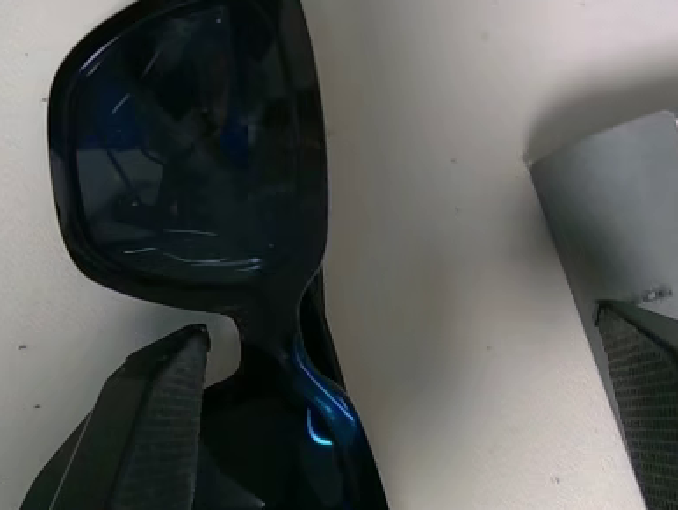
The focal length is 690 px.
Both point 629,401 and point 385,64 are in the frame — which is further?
point 385,64

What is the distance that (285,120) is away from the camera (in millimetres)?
139

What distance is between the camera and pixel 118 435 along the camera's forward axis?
89mm

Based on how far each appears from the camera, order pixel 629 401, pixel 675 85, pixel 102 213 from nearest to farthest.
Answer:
pixel 629 401 → pixel 102 213 → pixel 675 85

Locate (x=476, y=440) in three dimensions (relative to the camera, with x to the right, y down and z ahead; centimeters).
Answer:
(3.2, 4.3, 15.6)

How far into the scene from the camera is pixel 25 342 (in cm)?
14.2

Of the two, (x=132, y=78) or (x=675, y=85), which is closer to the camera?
(x=132, y=78)

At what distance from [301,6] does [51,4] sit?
54 mm

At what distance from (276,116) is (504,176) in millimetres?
59

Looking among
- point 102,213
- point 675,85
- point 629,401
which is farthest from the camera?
point 675,85

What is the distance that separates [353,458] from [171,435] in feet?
0.161

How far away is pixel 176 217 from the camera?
136 mm

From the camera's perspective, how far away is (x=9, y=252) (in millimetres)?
144

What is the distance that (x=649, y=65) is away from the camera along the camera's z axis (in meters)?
0.177

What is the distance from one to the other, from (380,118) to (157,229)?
0.191 feet

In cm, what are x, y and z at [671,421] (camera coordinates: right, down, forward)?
(4.8, 2.4, 9.6)

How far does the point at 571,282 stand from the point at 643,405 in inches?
2.36

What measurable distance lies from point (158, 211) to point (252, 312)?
0.027m

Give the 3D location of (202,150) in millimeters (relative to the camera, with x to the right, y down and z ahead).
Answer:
(-27, -20, 137)

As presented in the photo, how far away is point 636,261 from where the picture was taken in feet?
0.482

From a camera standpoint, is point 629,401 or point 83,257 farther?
point 83,257

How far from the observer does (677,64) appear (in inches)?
7.01

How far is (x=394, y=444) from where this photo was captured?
152 mm
